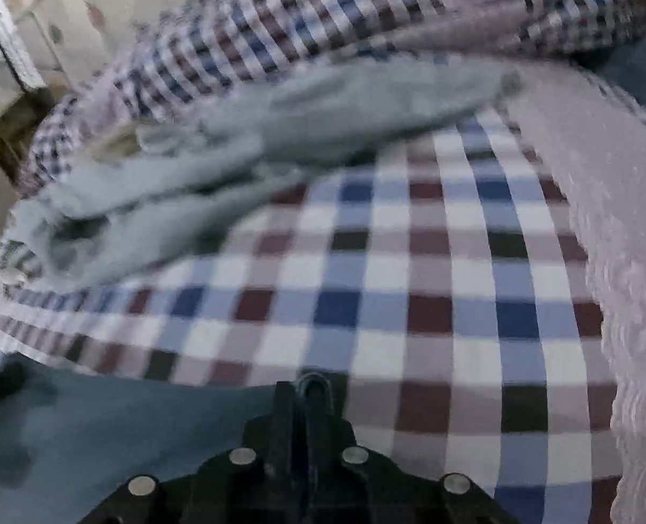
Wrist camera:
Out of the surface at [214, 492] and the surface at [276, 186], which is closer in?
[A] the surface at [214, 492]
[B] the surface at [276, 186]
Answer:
[A] the surface at [214, 492]
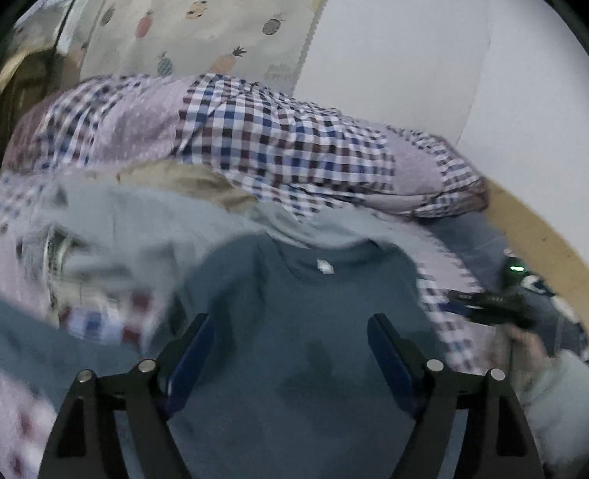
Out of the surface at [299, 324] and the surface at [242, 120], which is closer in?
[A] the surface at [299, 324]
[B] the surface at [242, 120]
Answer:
[A] the surface at [299, 324]
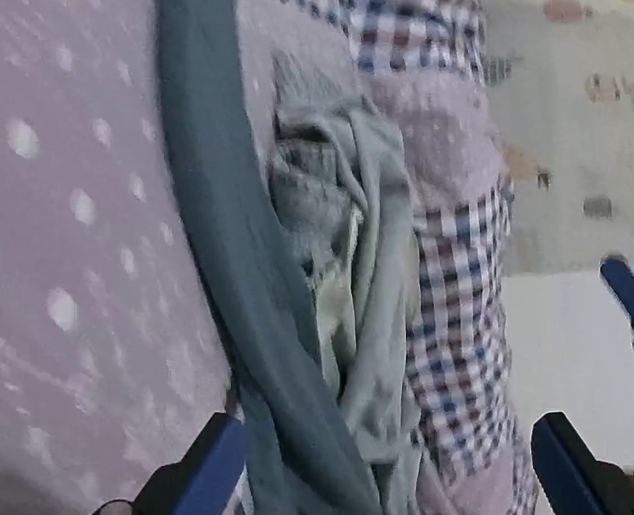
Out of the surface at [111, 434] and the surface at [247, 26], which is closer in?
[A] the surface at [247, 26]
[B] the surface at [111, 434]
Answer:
[B] the surface at [111, 434]
